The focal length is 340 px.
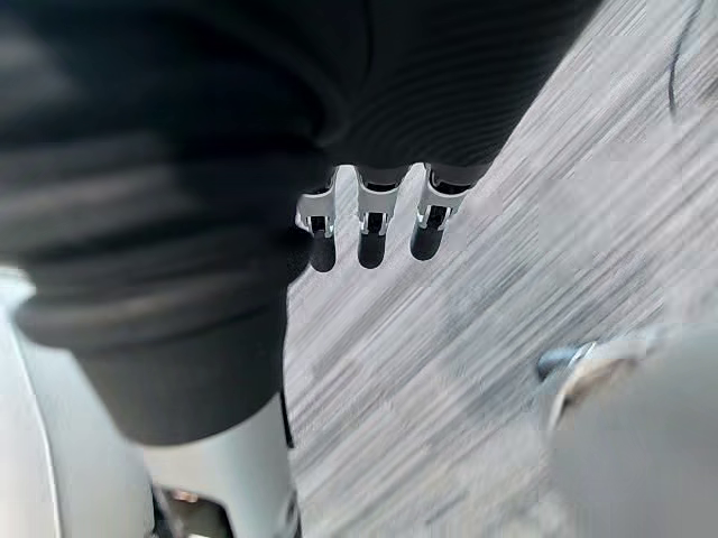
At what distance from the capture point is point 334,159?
0.07 meters

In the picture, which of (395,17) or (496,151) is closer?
(395,17)

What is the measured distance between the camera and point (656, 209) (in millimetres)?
456

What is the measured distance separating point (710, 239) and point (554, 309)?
7.97 inches

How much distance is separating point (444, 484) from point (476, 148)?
61.4 cm

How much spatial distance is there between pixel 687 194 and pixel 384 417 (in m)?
0.55

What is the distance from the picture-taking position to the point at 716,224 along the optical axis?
1.401 feet

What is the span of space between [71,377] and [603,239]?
2.933 feet

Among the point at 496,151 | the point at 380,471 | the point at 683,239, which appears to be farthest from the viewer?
the point at 380,471

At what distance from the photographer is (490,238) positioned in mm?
546

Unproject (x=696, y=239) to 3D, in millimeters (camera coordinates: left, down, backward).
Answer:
(-452, -57, -436)

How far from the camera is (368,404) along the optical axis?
2.043ft

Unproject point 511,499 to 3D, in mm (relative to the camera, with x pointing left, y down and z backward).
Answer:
(-243, 327, -510)

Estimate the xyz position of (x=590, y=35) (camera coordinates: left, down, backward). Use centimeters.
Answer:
(-35.9, -36.9, -49.8)

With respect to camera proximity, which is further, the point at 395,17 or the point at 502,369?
the point at 502,369

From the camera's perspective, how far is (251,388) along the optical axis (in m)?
0.06

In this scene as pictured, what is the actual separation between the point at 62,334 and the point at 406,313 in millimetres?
570

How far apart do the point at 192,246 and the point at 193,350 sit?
0.02 metres

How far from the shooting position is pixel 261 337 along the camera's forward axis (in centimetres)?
6.2

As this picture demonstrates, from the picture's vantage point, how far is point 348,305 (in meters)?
0.65

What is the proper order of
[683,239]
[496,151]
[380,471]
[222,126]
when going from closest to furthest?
[222,126] < [496,151] < [683,239] < [380,471]

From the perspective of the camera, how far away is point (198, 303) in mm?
52
